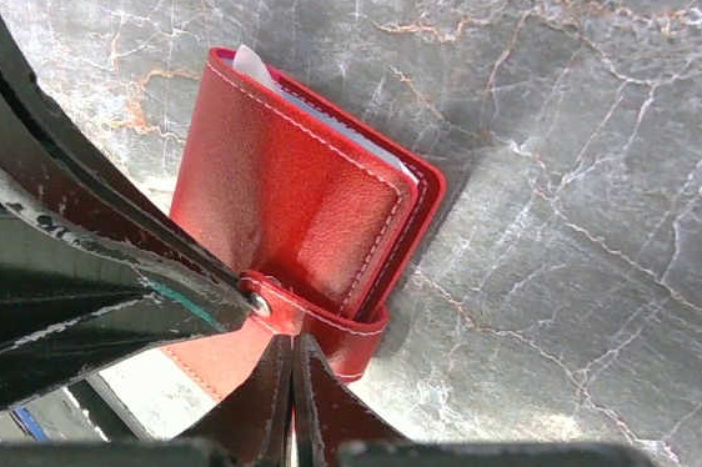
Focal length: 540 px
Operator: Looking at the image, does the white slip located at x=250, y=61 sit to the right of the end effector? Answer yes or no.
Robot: No.
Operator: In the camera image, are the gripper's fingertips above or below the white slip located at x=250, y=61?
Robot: Below.
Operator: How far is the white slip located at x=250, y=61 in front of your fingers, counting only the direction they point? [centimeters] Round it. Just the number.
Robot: 6
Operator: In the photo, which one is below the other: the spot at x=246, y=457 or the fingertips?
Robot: The spot at x=246, y=457.
